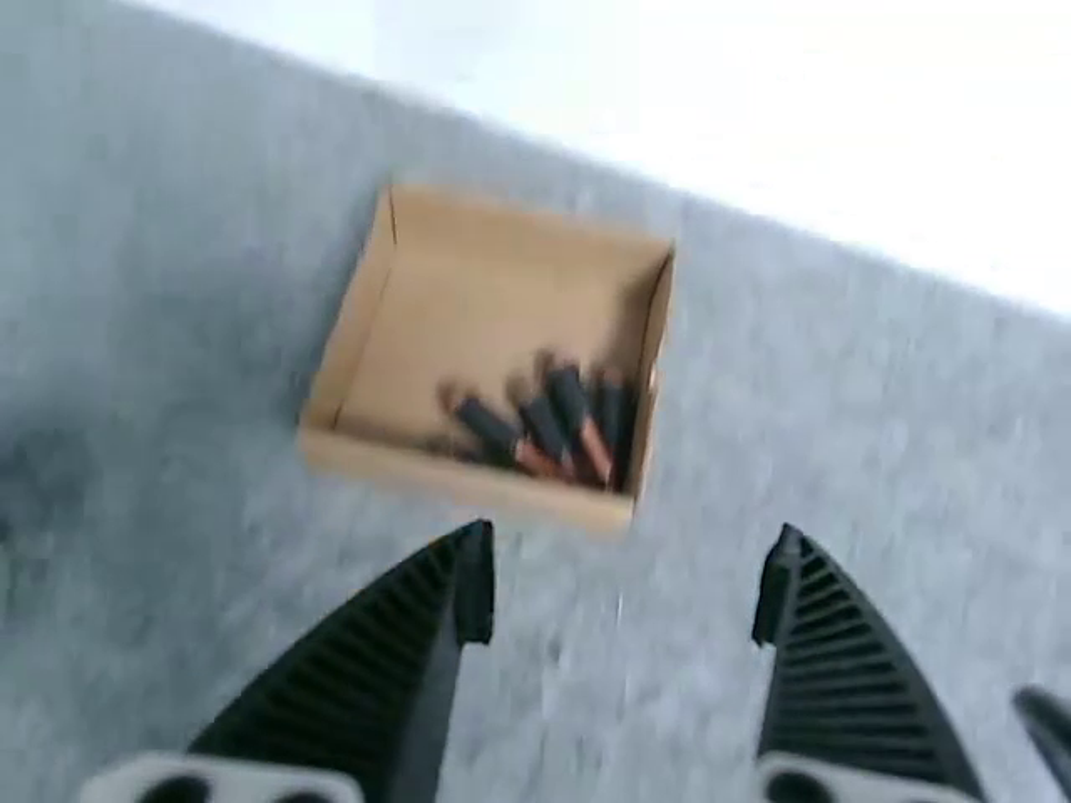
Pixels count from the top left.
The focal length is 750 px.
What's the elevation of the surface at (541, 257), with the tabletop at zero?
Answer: Its height is 20 mm.
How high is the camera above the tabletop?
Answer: It's 360 mm up.
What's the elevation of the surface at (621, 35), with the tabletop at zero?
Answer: Its height is 92 mm.
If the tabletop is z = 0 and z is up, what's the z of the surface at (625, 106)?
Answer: Its height is 48 mm.
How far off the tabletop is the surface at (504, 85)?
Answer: It's 34 mm up.
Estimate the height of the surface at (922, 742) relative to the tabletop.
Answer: Its height is 279 mm.
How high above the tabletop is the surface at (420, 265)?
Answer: Its height is 0 mm.
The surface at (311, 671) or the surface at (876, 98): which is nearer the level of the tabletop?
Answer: It's the surface at (876, 98).
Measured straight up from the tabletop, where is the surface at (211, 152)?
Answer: It's 0 mm up.
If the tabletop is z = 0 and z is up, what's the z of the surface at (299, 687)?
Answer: It's 265 mm up.
